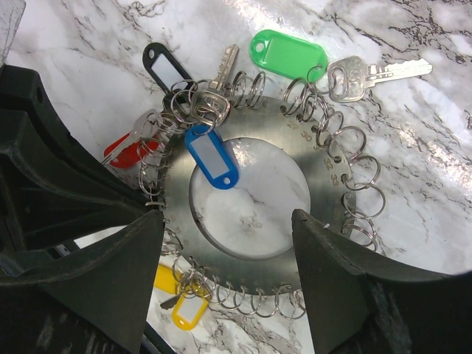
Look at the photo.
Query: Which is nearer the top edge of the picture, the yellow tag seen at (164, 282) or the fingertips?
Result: the fingertips
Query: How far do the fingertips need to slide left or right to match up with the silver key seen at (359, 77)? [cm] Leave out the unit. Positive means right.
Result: 7.6
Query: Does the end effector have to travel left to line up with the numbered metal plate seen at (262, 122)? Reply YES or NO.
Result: NO
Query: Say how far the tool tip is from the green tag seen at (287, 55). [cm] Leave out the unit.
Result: 10.4
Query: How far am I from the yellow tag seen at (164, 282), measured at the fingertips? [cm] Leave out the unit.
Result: 12.3
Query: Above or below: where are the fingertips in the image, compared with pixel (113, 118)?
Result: below
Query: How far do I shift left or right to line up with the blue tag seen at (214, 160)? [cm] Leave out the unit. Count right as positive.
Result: -1.0
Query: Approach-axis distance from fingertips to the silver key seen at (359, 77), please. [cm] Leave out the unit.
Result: 6.9
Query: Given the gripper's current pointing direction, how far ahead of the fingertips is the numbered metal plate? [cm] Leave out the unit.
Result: 6.8
